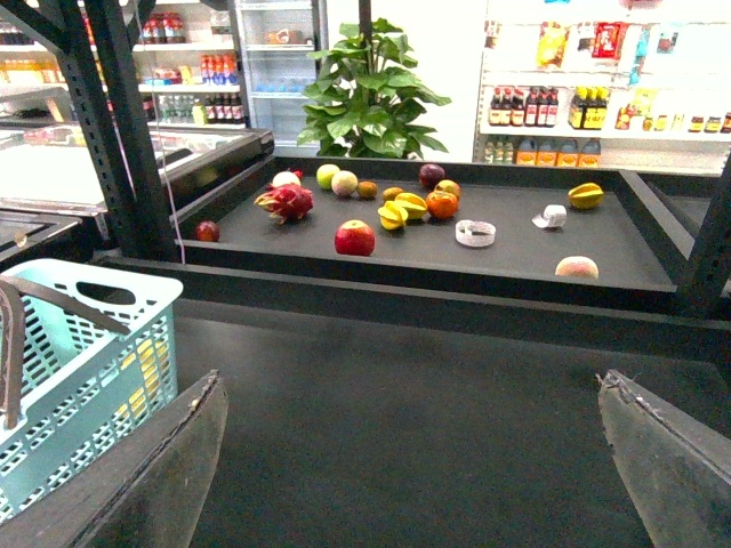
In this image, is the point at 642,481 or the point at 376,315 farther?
the point at 376,315

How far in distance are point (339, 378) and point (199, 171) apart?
791 millimetres

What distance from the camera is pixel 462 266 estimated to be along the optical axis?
2.880ft

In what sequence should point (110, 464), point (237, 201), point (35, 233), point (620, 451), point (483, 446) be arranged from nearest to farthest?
point (110, 464), point (620, 451), point (483, 446), point (35, 233), point (237, 201)

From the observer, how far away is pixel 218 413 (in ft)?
0.309

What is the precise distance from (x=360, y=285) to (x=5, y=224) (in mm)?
719

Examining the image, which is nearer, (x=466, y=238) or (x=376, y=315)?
(x=376, y=315)

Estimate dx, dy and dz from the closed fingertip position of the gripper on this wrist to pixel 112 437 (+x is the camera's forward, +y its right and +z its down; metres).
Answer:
(0.407, -0.294, 0.156)

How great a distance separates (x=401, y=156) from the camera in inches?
85.51

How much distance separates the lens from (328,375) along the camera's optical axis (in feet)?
2.347

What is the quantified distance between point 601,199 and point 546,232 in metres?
0.262

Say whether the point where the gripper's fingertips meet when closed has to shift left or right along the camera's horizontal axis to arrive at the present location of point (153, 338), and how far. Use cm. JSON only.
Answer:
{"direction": "left", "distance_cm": 26.0}

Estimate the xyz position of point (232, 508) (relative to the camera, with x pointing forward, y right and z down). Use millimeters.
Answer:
(527, -156, 268)

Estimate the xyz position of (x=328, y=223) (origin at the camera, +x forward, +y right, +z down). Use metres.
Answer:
(1.206, -0.100, -0.149)

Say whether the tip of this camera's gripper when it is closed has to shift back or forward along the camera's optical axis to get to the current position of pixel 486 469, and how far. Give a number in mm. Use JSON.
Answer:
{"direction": "forward", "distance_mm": 468}

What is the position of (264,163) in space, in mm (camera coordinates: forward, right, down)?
(1472, -330, -376)

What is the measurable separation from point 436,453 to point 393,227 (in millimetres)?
685

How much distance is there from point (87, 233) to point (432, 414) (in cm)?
79.0

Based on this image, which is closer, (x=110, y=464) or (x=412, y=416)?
(x=110, y=464)

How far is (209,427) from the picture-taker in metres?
0.088

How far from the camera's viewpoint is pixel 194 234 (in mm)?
1110

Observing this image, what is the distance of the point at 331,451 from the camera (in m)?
0.595

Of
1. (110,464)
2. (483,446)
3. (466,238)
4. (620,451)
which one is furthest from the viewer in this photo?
(466,238)

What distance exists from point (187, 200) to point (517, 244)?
850 millimetres

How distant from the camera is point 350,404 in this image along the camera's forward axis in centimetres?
66.3

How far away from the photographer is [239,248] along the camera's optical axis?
96.7 cm

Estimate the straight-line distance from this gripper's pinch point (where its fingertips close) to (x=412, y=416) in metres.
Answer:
0.572
